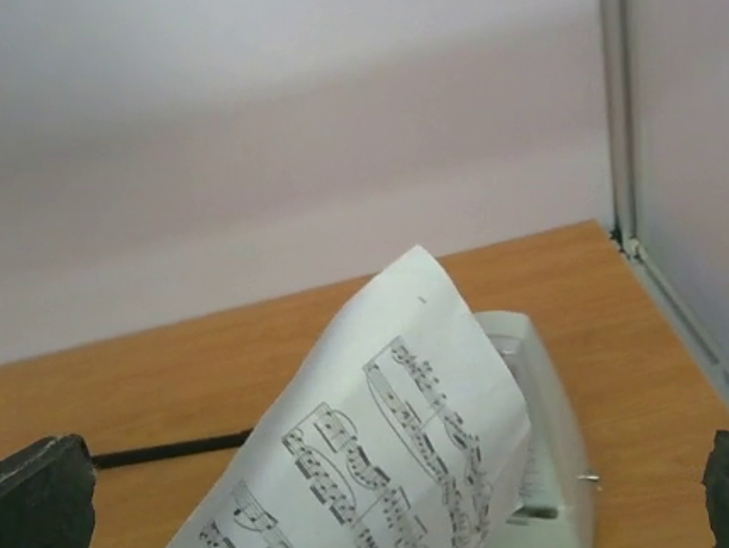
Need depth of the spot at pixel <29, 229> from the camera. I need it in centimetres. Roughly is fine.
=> around 78 cm
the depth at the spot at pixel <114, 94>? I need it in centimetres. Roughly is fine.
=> around 70 cm
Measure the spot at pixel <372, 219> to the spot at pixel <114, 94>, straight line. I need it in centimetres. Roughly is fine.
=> around 32 cm
